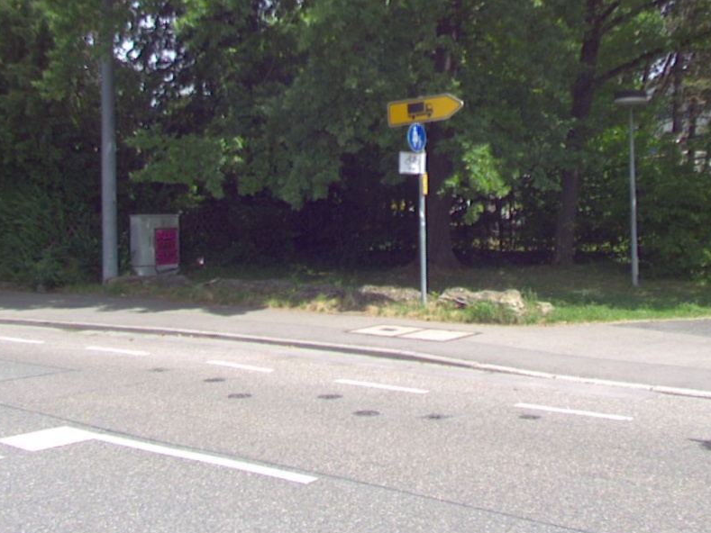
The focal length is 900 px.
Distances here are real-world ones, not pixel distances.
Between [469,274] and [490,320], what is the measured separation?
21.8 feet

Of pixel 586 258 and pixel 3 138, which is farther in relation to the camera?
pixel 586 258

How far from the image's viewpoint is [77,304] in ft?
53.3

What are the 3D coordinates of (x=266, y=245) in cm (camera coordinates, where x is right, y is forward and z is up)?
(-217, 2194, 52)

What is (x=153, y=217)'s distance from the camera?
19.5 meters

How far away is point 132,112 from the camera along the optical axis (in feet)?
65.6

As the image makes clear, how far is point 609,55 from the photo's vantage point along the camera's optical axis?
17.9 meters

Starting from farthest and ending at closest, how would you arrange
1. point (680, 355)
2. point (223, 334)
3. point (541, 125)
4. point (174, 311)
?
point (541, 125)
point (174, 311)
point (223, 334)
point (680, 355)

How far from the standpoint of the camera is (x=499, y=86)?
1688 cm

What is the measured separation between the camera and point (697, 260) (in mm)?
16698

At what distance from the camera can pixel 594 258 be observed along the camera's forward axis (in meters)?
22.8

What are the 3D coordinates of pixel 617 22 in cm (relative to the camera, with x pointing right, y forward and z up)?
(551, 1868, 497)

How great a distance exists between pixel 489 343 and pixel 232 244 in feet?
37.8

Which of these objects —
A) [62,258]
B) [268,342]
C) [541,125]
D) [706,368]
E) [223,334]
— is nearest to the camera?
[706,368]

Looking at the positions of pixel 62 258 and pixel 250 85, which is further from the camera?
pixel 250 85

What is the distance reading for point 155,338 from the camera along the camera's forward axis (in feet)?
40.9

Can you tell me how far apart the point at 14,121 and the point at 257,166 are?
5.28 metres

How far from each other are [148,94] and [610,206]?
1119 cm

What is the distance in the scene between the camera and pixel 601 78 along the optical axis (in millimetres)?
18883

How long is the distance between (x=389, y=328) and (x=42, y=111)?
9.42 m

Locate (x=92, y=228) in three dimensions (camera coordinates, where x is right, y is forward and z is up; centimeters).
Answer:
(-565, 1925, 80)

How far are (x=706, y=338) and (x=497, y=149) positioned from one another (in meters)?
5.60

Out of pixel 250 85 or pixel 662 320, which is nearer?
pixel 662 320
